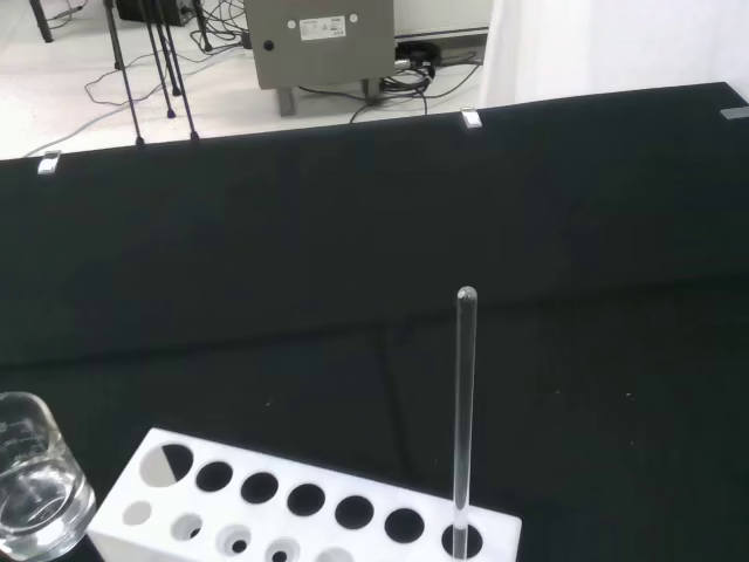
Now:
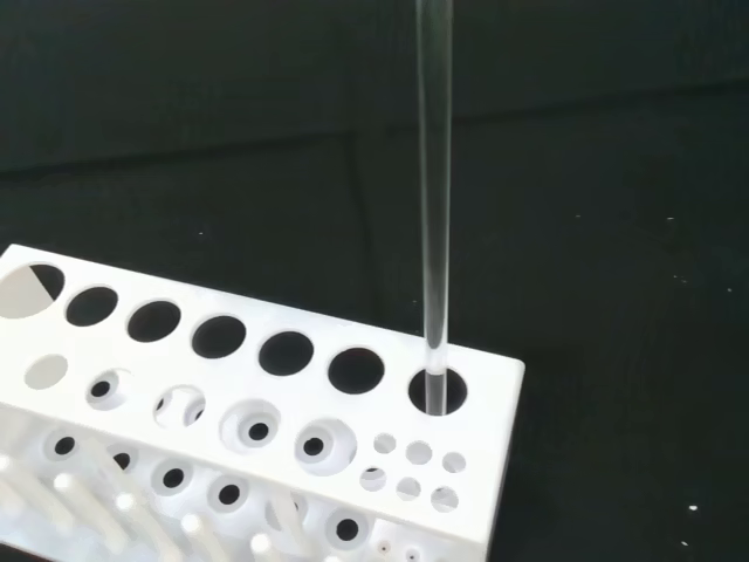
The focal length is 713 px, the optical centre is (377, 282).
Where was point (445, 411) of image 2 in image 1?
[466, 556]
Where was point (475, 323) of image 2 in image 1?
[483, 481]
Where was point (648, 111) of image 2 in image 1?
[610, 306]
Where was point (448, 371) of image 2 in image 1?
[469, 526]
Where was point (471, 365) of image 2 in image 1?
[484, 522]
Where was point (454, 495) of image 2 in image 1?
out of view
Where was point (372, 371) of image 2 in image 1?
[406, 521]
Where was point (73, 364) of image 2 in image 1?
[205, 522]
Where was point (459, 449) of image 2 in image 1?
out of view
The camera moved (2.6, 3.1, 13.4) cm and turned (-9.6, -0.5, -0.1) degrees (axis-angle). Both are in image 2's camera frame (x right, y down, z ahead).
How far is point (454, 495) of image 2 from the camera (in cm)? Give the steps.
Match in image 1: out of view, so can't triangulate
Estimated depth ≈ 23.7 cm
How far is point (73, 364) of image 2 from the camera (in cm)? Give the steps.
Match in image 1: (205, 522)
Lens distortion: small
Corrected for the turn = (205, 522) rotated by (9.6, 0.5, 0.1) degrees = (218, 394)
Shift in x = 218 − 73 = 145 px
Pixels from centre = 218 − 377 = -159 px
Depth = (focal length × move right − pixels from centre × move ahead) ÷ shift = (713 × 2.6 − (-159) × 13.4) ÷ 145 = (1853.8 − (-2130.6)) ÷ 145 = 3984.4 ÷ 145 = 27.5 cm
